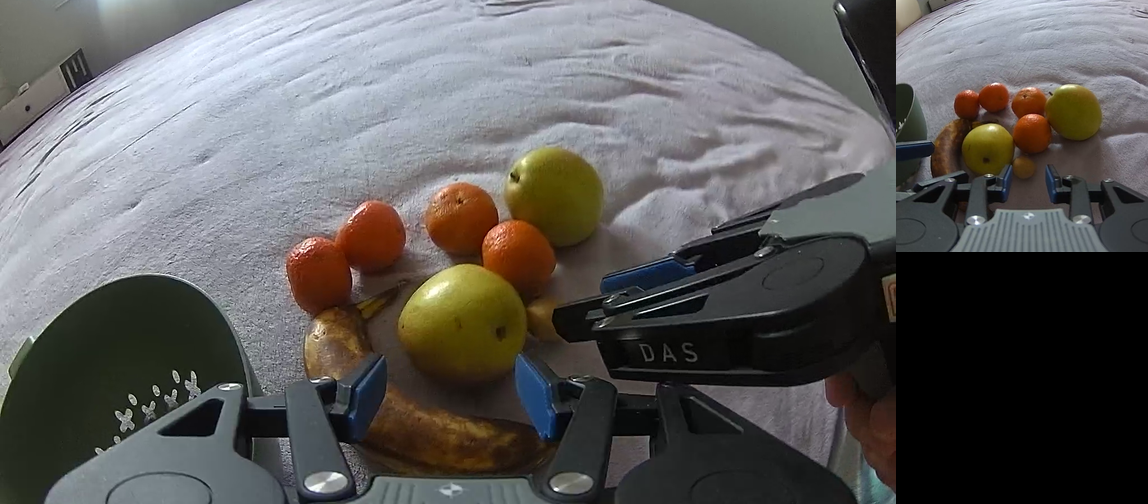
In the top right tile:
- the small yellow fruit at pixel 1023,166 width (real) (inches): 1.0
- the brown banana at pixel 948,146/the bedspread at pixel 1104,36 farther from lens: bedspread
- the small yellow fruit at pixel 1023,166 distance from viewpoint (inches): 7.3
